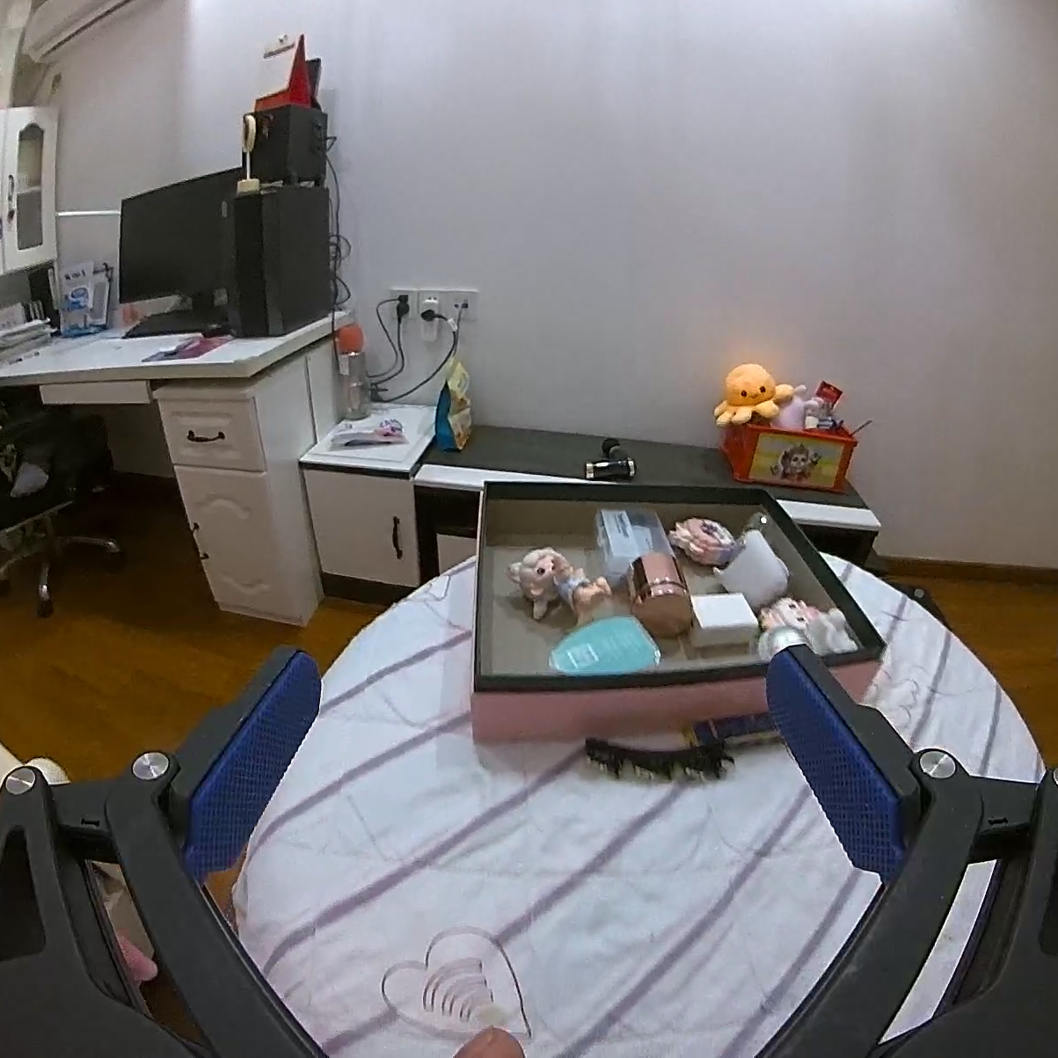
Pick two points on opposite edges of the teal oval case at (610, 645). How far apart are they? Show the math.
Physical span ~ 6.7 cm
Opposite edges: (554, 647), (657, 645)
Apparent span = sqrt((657 - 554)**2 + (647 - 645)**2) = 103 px
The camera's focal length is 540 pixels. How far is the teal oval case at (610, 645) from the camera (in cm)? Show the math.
Distance = focal length * physical span / apparent span = 540 * 6.7 / 103 = 35.1 cm
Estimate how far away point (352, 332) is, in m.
1.374
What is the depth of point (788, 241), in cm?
124.4
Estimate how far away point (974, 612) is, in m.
1.457
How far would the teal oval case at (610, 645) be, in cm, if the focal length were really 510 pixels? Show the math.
Distance = focal length * physical span / apparent span = 510 * 6.7 / 103 = 33.2 cm
